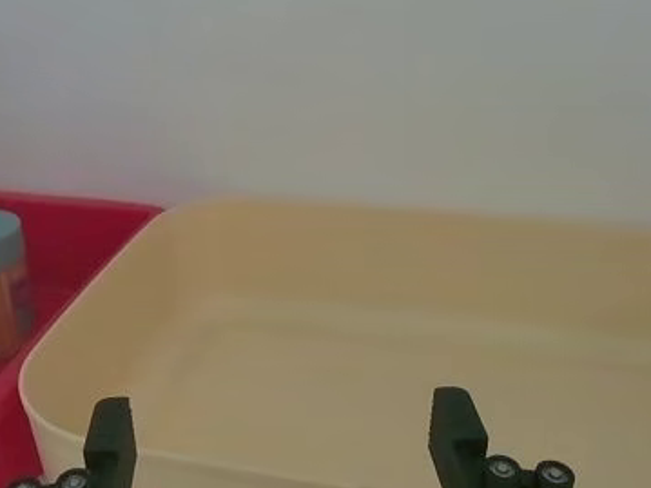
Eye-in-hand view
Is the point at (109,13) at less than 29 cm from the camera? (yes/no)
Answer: no
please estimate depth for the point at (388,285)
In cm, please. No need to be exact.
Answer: The depth of the point at (388,285) is 47 cm.
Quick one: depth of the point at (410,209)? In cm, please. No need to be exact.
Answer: The range from the camera to the point at (410,209) is 46 cm.
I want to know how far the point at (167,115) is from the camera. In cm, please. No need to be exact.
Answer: The camera is separated from the point at (167,115) by 46 cm.
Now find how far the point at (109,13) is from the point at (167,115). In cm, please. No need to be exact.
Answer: distance from the point at (167,115) to the point at (109,13) is roughly 7 cm
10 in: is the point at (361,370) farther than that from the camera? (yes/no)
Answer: yes
